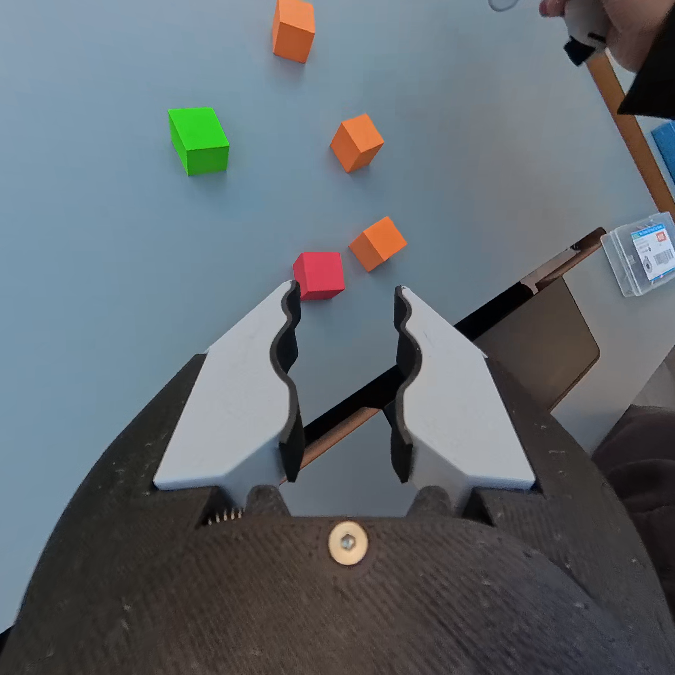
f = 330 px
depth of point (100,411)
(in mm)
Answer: about 174 mm
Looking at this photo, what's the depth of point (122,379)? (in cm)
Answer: about 17.9 cm
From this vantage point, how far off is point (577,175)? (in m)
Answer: about 0.370 m
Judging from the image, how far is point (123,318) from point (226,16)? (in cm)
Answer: about 23.1 cm
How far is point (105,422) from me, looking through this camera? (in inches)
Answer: about 6.9 in
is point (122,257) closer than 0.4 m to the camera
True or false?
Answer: true
